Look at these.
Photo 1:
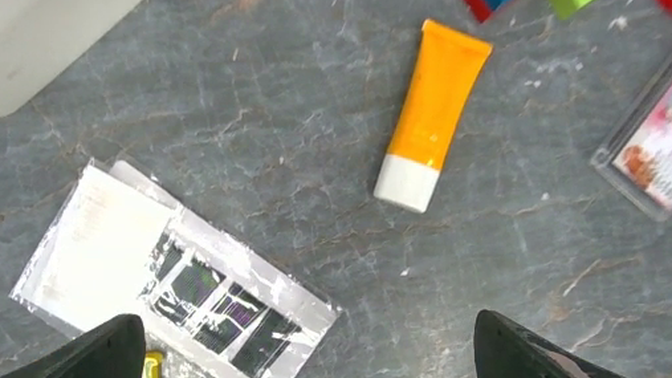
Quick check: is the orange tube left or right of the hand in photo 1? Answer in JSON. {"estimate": "right"}
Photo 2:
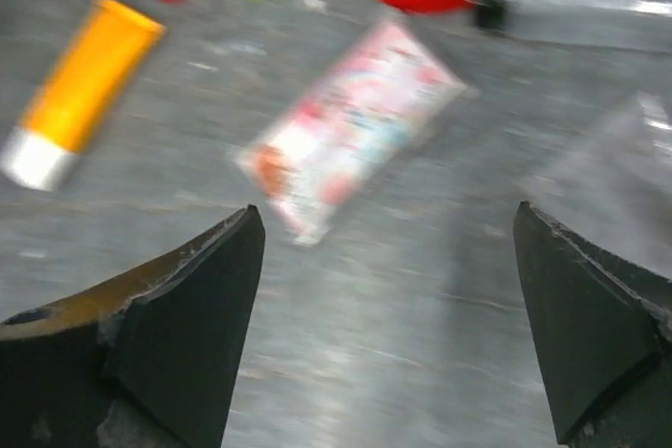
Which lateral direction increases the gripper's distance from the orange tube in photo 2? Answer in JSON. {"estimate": "right"}
